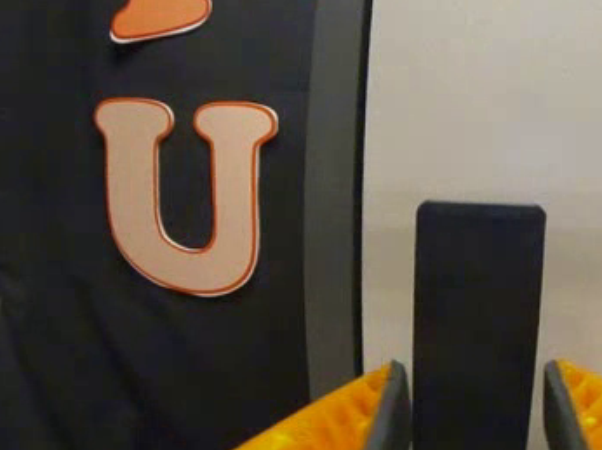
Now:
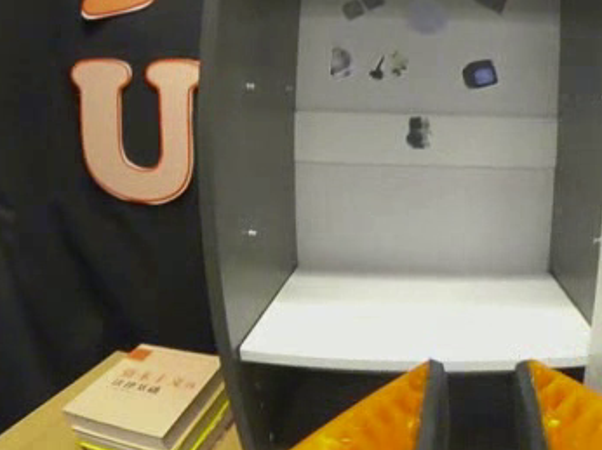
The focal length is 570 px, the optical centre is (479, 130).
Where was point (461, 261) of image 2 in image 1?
out of view
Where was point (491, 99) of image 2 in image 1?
out of view
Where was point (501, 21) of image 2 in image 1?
out of view
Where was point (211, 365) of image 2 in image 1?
out of view
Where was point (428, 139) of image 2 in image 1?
hidden
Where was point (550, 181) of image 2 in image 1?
out of view
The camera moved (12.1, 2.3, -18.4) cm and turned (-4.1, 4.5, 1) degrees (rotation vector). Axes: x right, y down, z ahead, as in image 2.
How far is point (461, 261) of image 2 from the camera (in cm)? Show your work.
Match in image 1: out of view, so can't triangulate
Estimated depth ≈ 79.7 cm
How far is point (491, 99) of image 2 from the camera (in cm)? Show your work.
Match in image 1: out of view, so can't triangulate
Estimated depth ≈ 79.1 cm
